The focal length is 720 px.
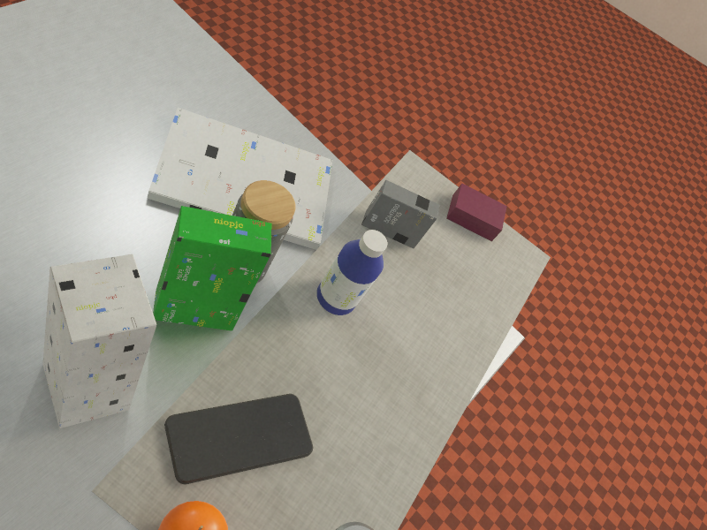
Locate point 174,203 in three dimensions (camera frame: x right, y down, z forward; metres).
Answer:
(-0.224, -0.077, 0.901)

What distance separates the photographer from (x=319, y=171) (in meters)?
1.01

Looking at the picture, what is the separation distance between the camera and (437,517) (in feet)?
5.98

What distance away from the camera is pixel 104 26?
1.03 metres

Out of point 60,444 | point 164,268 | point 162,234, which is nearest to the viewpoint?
point 60,444

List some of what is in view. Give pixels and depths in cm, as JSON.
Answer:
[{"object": "bottle", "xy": [352, 273], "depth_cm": 83.7}, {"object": "block", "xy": [476, 212], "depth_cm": 106.3}, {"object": "book", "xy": [234, 161], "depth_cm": 96.4}, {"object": "box", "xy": [210, 268], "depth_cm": 73.2}]

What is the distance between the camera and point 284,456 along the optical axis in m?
0.77

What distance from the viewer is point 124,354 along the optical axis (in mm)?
626

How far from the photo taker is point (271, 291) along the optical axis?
89.3 centimetres

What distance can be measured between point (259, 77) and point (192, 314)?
1.80 m

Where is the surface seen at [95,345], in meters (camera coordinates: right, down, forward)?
(-0.211, 0.066, 0.590)

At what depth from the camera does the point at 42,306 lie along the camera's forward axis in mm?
774

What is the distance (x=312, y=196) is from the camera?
3.217 ft

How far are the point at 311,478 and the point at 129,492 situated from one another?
0.622 feet

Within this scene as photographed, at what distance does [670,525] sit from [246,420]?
175.5cm

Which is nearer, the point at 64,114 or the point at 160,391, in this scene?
the point at 160,391

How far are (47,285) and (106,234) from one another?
96 millimetres

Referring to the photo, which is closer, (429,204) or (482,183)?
(429,204)
